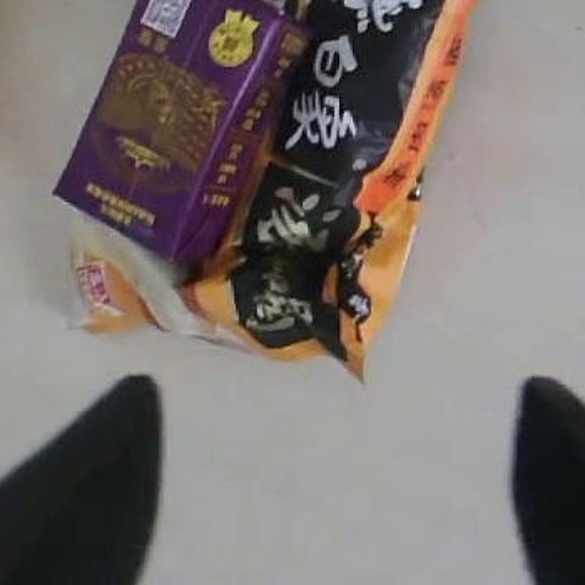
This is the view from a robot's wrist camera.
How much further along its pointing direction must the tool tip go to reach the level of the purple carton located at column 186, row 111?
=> approximately 5.8 in
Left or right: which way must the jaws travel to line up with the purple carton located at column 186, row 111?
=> left
